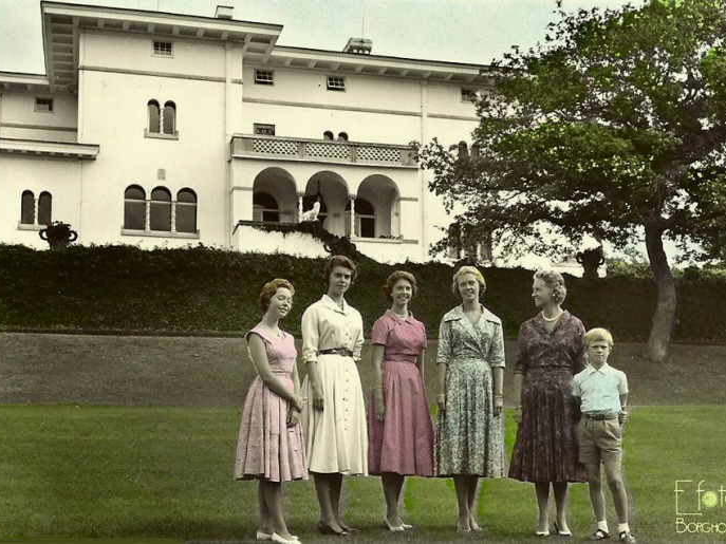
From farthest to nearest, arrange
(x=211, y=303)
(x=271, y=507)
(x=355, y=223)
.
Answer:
(x=355, y=223) > (x=211, y=303) > (x=271, y=507)

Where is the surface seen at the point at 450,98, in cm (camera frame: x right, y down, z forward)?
(177, -351, 2038)

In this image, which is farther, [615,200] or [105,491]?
[615,200]

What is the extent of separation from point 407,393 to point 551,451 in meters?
1.06

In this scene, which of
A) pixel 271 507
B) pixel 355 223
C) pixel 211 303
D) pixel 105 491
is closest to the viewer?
pixel 271 507

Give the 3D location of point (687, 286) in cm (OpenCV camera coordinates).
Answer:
(515, 23, 1595)

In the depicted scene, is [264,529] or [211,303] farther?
[211,303]

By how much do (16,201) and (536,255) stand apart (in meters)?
11.4

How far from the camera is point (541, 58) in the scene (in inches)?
688

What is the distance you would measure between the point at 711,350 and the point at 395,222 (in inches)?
291

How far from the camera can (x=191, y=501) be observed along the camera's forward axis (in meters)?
8.01

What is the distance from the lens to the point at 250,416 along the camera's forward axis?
6.53 metres

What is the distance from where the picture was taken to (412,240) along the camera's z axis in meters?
19.8

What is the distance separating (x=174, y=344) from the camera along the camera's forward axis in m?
13.5

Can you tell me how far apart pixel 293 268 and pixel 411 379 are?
896 centimetres

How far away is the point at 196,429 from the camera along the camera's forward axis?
414 inches

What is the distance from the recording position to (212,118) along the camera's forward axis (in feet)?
72.8

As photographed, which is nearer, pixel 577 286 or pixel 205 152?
pixel 577 286

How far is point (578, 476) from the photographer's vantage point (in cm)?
691

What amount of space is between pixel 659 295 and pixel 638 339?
103 centimetres

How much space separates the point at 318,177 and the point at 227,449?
13.4 meters

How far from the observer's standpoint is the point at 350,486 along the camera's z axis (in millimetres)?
8946

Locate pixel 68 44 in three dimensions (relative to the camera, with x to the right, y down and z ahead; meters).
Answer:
(-6.02, -4.64, 20.61)
